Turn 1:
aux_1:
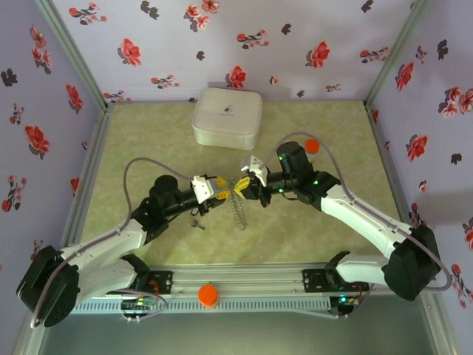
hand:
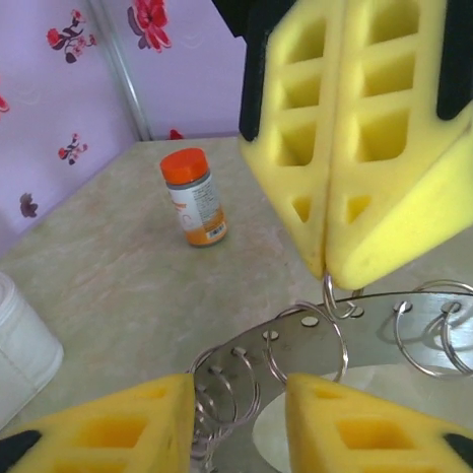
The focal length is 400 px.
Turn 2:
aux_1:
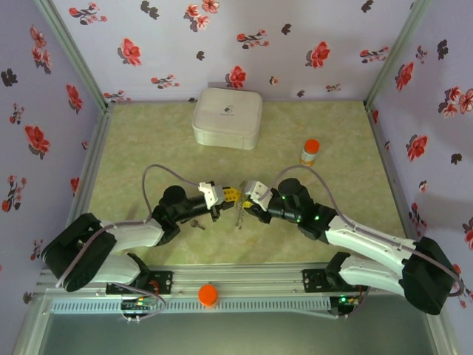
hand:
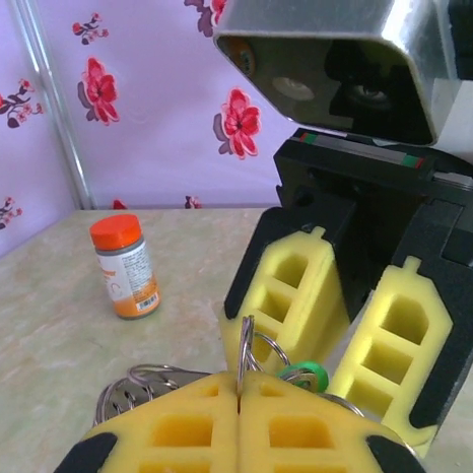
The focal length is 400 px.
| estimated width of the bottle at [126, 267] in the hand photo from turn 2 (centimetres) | 5 |
